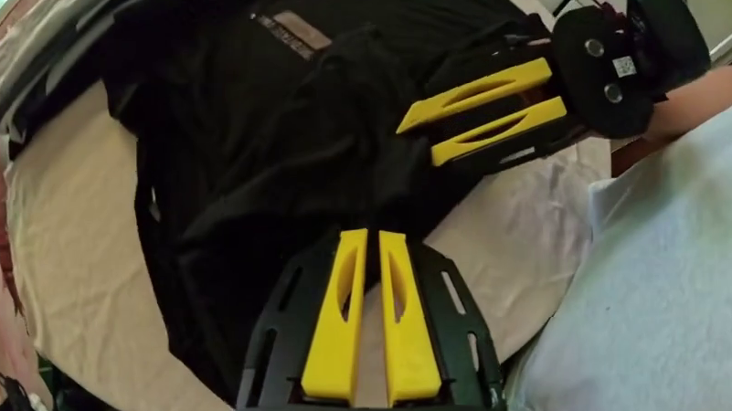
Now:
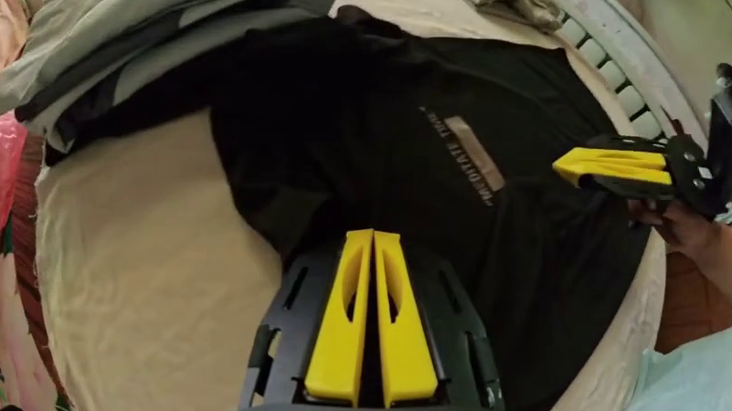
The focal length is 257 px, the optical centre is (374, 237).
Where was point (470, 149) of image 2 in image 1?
[294, 28]
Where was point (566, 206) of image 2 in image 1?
[413, 49]
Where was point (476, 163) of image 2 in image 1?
[299, 35]
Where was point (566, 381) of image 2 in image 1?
[447, 204]
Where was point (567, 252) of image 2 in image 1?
[416, 81]
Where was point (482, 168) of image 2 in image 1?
[306, 37]
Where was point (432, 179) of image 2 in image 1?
[253, 55]
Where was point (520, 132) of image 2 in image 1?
[357, 7]
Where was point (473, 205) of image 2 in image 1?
[292, 62]
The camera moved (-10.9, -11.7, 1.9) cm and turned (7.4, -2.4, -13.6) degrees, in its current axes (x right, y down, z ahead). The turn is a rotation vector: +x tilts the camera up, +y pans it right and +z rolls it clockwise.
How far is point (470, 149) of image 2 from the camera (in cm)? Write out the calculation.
In image 1: (294, 28)
Lens distortion: too large to triangulate
Estimated depth ≈ 21.4 cm
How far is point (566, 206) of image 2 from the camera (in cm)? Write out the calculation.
In image 1: (413, 49)
Lens distortion: too large to triangulate
Estimated depth ≈ 22.5 cm
